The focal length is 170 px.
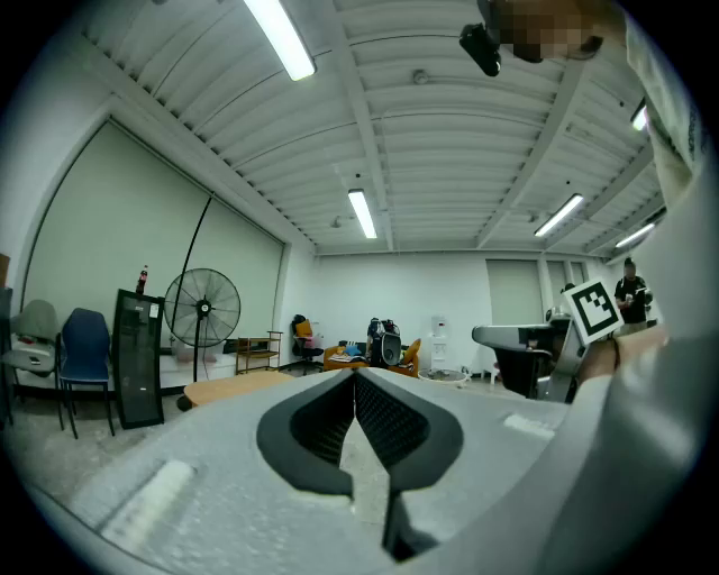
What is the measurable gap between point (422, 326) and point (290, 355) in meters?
2.836

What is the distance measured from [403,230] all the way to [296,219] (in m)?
2.176

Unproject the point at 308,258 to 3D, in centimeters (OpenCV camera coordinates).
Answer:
(-114.2, -65.4, 402.6)

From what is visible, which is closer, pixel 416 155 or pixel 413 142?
pixel 413 142

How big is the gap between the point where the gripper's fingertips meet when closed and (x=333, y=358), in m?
3.246

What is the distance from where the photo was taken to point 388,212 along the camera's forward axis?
2.451 meters

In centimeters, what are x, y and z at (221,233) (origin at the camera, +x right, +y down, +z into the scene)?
(-195.5, -77.4, 206.3)

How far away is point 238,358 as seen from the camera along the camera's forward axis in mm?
2115

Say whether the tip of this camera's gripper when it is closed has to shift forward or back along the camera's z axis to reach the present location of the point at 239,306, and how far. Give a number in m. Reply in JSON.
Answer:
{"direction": "forward", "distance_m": 1.560}

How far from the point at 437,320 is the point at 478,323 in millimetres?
957

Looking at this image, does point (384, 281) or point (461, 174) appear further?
point (384, 281)

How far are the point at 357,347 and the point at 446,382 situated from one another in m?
2.086

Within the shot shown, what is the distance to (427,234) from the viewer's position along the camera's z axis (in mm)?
3363

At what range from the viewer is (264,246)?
291.7cm

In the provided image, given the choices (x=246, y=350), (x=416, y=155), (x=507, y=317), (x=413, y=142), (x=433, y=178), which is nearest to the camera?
(x=413, y=142)

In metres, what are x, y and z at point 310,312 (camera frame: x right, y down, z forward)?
(-1.087, 0.660, 4.029)

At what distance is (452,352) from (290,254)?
3895 mm

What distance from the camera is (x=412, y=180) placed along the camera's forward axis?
2.010 meters

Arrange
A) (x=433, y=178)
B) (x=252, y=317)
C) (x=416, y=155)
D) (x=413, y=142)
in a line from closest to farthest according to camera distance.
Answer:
1. (x=413, y=142)
2. (x=416, y=155)
3. (x=433, y=178)
4. (x=252, y=317)

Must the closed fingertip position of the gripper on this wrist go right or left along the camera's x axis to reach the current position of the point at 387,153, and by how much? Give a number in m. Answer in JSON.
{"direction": "right", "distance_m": 0.355}

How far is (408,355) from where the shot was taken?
8.916 ft

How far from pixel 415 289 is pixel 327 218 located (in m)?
2.338

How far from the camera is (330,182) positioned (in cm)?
217.0

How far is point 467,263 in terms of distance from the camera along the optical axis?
344.4cm

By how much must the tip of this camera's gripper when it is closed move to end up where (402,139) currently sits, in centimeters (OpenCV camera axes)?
(50.2, -162.7, 135.5)

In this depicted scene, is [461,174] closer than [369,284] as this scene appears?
Yes

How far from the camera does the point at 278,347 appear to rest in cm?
288.7
